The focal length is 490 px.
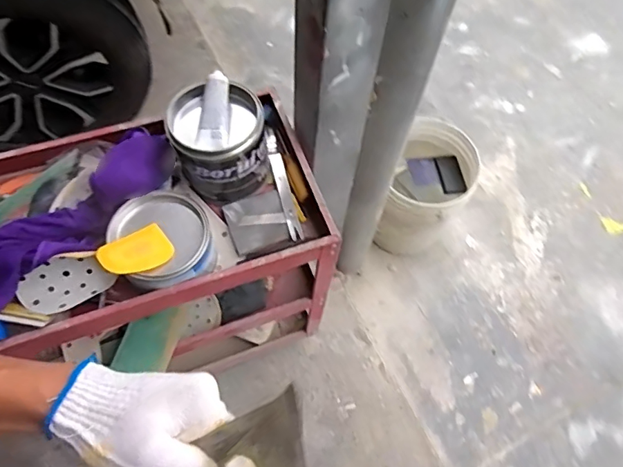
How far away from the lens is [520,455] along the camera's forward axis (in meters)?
1.354

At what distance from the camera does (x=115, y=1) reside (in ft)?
4.393

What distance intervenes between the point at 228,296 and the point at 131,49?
85.6cm

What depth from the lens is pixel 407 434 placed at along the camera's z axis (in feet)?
4.478

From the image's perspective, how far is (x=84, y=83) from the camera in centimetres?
149.1

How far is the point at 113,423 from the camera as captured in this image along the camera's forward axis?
0.309 meters

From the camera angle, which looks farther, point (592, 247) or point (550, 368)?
point (592, 247)

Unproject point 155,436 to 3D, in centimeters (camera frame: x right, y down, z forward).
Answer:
(-9.6, 12.6, 30.3)

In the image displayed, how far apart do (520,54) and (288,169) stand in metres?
1.677

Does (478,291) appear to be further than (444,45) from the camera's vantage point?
No

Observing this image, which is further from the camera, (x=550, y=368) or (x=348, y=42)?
(x=550, y=368)

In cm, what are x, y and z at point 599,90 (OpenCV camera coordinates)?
(117.0, -57.9, 196.7)

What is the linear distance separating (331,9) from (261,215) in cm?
37.4

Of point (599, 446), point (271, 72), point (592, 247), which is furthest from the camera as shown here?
point (271, 72)

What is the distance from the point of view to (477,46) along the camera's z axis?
2.034 metres

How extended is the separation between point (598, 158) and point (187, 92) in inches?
63.83

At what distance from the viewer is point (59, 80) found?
1.451 metres

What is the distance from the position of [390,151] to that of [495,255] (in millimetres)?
835

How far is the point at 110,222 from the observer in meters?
0.772

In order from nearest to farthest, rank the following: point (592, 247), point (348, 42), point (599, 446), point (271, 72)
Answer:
point (348, 42) → point (599, 446) → point (592, 247) → point (271, 72)

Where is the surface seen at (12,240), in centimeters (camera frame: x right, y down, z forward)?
(-42.9, 1.0, 71.9)

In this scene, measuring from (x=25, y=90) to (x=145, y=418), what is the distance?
142.5 cm

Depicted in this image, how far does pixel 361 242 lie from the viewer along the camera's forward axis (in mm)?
1376
